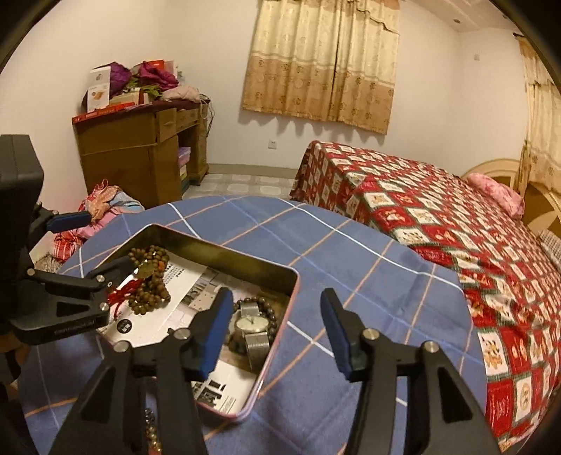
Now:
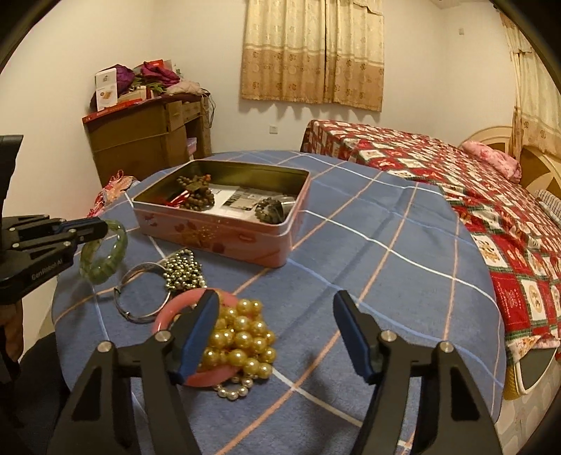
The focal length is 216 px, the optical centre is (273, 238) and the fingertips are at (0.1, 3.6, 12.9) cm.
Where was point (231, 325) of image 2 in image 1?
out of view
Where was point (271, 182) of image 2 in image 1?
[249, 266]
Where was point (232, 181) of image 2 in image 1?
[199, 255]
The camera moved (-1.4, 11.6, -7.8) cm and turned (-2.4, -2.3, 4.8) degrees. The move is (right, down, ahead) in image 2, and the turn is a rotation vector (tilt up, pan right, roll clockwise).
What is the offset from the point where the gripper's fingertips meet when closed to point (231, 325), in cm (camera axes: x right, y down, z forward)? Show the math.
In image 1: out of view, so can't triangulate
Estimated depth ~ 12.3 cm
Right of the camera ~ -2.6 cm
Down from the camera ~ 5.3 cm
From the fingertips = (right, down, depth) - fingertips = (-2.6, 5.3, 12.3) - (0.1, 3.6, 12.9) = (-2.7, 1.7, -0.6) cm
If I closed now, would that point be between the fingertips? maybe
